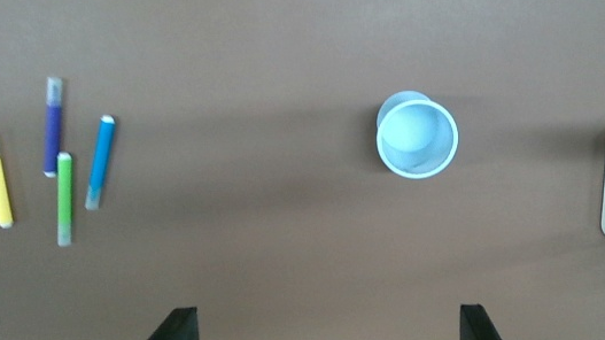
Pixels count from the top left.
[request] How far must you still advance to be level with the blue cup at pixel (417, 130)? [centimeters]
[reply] About 42.0 centimeters along the axis.
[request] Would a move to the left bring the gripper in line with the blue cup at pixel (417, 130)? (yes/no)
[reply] no
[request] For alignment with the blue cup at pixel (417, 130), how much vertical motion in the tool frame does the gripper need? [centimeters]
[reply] Jog 4.0 centimeters up.
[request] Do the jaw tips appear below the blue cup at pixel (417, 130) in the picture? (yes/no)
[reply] Yes.
